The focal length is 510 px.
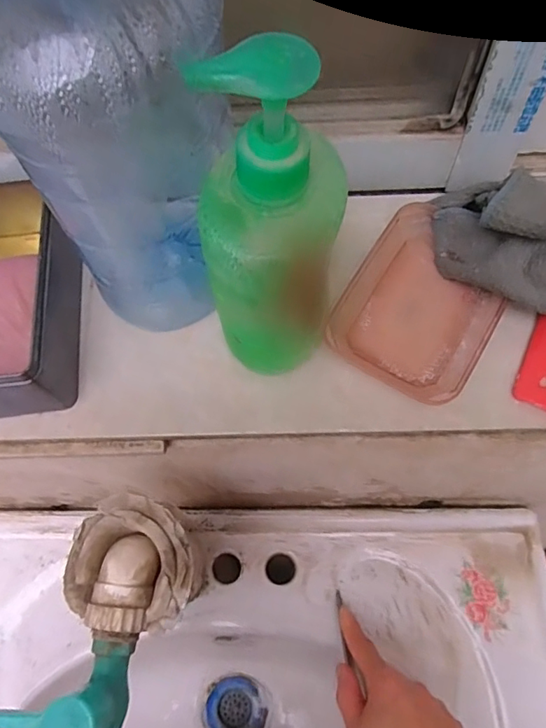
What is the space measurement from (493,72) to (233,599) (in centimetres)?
45.9

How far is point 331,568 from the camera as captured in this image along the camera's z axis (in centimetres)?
47.7

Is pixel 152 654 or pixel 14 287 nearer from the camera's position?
pixel 14 287

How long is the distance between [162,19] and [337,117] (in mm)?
194

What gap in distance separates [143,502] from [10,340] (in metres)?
0.128

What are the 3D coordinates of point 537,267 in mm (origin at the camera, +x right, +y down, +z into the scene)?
(156, -57, 302)

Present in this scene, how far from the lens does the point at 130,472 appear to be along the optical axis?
383mm

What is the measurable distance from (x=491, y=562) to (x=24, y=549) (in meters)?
0.440

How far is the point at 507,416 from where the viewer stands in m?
0.312

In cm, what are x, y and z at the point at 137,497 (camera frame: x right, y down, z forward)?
(-8.5, 8.4, 32.3)

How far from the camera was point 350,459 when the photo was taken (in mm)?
371

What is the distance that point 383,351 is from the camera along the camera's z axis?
0.329 meters

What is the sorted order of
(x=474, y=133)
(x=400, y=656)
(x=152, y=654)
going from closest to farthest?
(x=474, y=133) → (x=400, y=656) → (x=152, y=654)

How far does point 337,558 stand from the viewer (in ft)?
1.574

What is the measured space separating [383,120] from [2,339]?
0.943 ft

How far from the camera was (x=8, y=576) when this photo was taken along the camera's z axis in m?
0.487

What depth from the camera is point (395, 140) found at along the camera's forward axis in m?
0.357

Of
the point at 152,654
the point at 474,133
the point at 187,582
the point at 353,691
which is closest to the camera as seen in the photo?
the point at 187,582

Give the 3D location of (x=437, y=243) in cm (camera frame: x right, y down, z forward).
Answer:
(11.2, -8.2, 35.0)

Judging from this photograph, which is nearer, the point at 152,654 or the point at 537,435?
the point at 537,435

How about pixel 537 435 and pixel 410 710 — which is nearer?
pixel 537 435

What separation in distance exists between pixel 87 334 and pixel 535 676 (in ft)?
1.507

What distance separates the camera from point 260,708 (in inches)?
21.09
